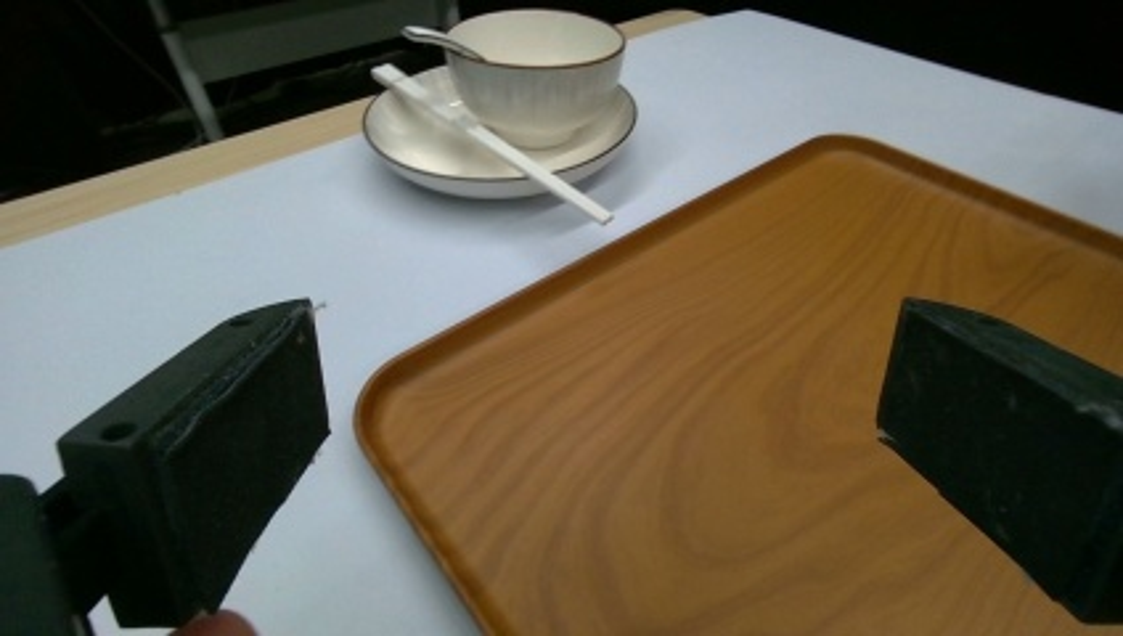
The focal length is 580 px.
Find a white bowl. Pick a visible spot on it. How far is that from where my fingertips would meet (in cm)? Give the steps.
Where the fingertips would meet: at (613, 328), depth ≈ 11.2 cm
White bowl: at (538, 88), depth ≈ 33.4 cm
Ahead = object depth − fingertip depth = 33.4 − 11.2 = 22.2 cm
Right of the fingertips ≈ -2.3 cm
Down from the fingertips ≈ -13.6 cm
Total distance = √(ahead² + right² + down²) = √(22.2² + (-2.3)² + (-13.6)²) = 26.1 cm
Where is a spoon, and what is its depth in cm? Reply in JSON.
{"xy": [419, 33], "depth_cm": 32.5}
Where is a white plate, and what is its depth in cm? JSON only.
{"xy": [422, 147], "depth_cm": 39.3}
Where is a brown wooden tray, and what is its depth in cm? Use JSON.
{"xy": [629, 457], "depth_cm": 22.8}
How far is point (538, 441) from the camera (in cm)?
23.3
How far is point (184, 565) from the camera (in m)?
0.062
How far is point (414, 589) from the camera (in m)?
0.194
